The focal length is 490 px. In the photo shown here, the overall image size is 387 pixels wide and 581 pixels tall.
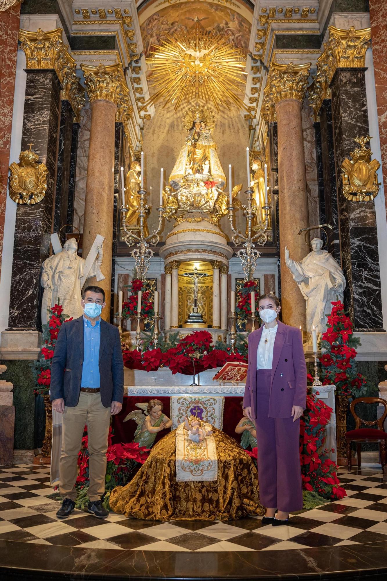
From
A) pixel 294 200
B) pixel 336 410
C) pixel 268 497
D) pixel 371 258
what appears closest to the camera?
pixel 268 497

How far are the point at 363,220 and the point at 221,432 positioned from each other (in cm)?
524

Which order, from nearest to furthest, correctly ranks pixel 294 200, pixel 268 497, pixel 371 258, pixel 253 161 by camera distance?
pixel 268 497 → pixel 371 258 → pixel 294 200 → pixel 253 161

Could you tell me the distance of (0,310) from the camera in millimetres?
8188

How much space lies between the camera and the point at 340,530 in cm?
370

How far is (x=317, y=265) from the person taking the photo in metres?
8.49

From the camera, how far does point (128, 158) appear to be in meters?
13.0

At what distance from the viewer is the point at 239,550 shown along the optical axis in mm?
3219

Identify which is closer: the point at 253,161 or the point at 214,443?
the point at 214,443

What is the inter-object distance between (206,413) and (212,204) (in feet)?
22.7

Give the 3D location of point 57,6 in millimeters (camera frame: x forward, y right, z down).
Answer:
(9969, -2759, -5745)

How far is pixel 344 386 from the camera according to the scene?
7020 millimetres

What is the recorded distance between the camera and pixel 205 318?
35.2ft

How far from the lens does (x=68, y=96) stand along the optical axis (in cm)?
1041

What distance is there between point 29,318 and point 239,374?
441 centimetres

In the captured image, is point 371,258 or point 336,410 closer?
point 336,410

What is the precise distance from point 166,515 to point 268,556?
3.91 ft

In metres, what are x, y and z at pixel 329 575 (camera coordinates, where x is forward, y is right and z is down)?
(2.78, 0.77, 1.61)

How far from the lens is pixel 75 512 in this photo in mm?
4227

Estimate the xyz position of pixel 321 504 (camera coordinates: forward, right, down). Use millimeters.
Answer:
(4520, 1174, 1962)

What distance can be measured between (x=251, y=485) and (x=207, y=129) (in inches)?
374

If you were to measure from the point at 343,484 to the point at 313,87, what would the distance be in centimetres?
862

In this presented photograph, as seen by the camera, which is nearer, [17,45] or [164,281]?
[17,45]
